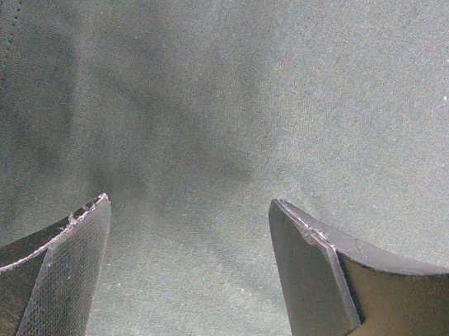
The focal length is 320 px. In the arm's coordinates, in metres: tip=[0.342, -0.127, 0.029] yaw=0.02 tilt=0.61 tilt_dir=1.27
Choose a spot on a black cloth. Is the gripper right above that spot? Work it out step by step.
Black cloth: pixel (195, 94)
Going straight down, the gripper lands at: (184, 191)
Gap right in the image ~ 0.005 m
Gap up in the image ~ 0.049 m
Image right, in the arm's axes = (cos(yaw), sin(yaw)) = (cos(0.02), sin(0.02)) = (1.000, 0.020)
Image up, in the arm's axes = (-sin(yaw), cos(yaw)) = (-0.020, 1.000)
Move = gap right * image right + gap up * image up = 0.005 * (1.000, 0.020) + 0.049 * (-0.020, 1.000) = (0.004, 0.049) m
New position = tip + move = (0.342, -0.127) + (0.004, 0.049) = (0.346, -0.078) m
Distance to move = sqrt(0.004**2 + 0.049**2) = 0.049 m
Lined up (within 0.02 m)? 0.049 >= 0.02, so no
